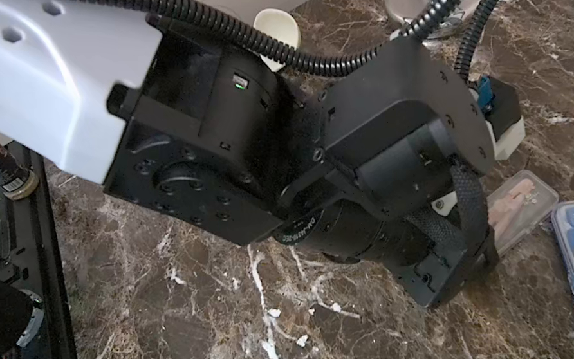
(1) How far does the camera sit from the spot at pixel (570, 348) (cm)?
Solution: 29.2 cm
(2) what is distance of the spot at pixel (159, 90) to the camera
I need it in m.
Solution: 0.182 m
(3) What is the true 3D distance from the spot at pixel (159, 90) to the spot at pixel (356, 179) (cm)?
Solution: 8.7 cm
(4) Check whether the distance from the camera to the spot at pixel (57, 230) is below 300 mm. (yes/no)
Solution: no
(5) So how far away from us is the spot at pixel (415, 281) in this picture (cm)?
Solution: 28.9 cm
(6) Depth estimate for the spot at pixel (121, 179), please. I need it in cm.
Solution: 18.3 cm
